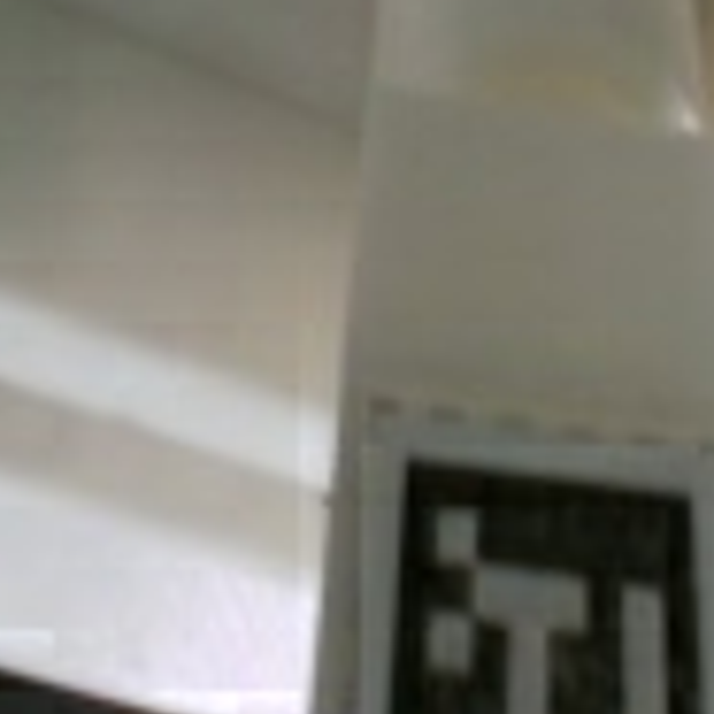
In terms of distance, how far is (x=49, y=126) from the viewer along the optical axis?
0.13 m

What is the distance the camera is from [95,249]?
4.99 inches

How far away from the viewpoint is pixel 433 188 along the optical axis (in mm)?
95

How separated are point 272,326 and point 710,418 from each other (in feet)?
0.18

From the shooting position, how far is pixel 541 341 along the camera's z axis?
0.288ft

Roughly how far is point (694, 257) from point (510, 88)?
20mm

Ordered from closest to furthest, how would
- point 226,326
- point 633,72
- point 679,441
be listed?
point 679,441, point 633,72, point 226,326

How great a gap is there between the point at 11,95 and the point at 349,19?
0.116 feet

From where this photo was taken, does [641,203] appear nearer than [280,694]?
Yes

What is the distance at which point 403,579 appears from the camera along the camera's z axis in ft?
0.26

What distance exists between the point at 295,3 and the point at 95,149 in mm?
23

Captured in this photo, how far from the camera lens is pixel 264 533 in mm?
135

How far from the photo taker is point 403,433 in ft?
0.28

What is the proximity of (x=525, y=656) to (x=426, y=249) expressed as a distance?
22 mm

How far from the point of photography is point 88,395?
0.13 meters

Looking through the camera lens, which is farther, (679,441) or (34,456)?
(34,456)

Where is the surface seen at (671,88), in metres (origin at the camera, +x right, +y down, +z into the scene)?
(0.028, -0.013, 0.105)

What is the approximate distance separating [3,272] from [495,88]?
0.05m

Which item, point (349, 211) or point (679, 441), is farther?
point (349, 211)

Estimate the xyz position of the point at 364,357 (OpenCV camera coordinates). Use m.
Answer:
(0.001, 0.000, 0.088)

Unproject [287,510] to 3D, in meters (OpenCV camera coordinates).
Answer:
(-0.008, 0.010, 0.135)

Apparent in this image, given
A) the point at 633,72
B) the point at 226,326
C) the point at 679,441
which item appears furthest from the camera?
the point at 226,326

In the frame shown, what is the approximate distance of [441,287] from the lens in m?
0.09
